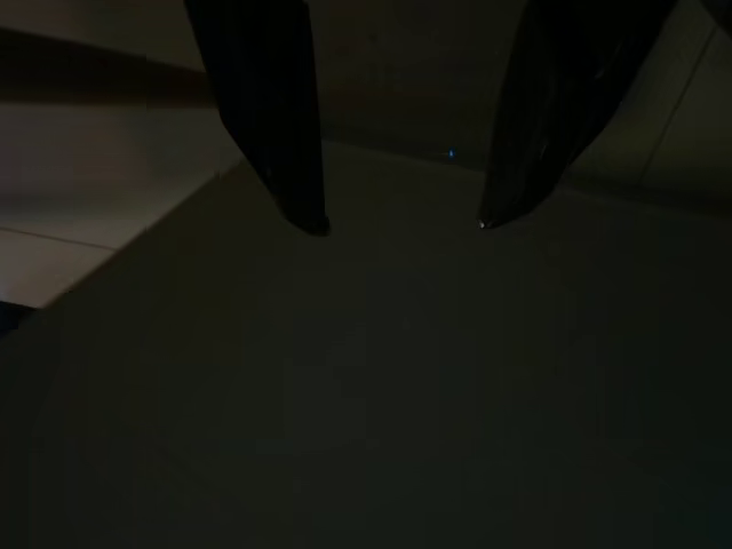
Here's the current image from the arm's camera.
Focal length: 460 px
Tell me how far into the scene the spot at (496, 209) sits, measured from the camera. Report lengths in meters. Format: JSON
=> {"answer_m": 0.100}
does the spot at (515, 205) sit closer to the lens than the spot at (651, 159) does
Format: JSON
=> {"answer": true}
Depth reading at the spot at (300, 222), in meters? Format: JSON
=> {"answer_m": 0.100}
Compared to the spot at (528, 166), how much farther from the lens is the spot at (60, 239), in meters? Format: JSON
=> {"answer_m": 0.746}
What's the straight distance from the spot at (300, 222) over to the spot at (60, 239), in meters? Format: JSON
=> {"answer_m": 0.918}
